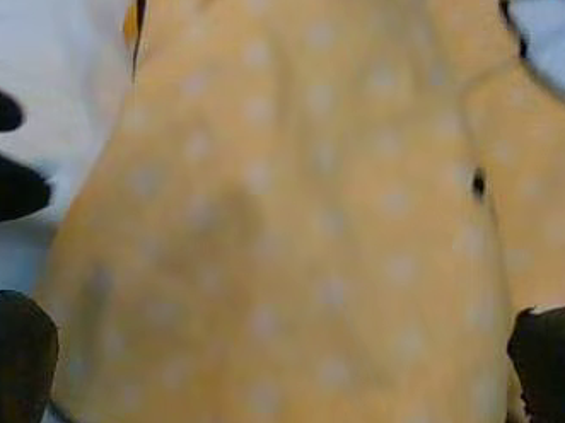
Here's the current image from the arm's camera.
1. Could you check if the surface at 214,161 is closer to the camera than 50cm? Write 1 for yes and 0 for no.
1
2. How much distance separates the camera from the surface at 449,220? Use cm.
25cm
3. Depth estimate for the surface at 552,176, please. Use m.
0.32m
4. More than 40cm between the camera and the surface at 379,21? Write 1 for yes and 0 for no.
0
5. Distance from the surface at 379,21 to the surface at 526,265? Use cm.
12cm
